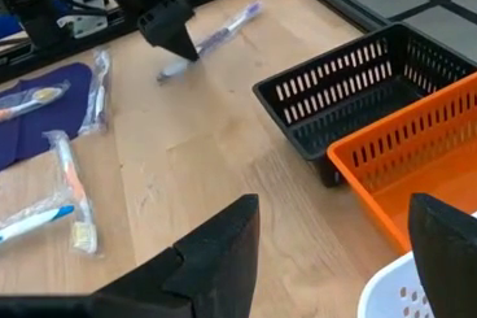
To push the black bin at (329, 96) off the farther of the photo's left and right edges, which side of it do I poke, right or left?
Answer: right
Suppose the image is cut down the middle and the two halves trade places. Would the toothbrush at (14, 231) then sit in the left-hand half?
Answer: no
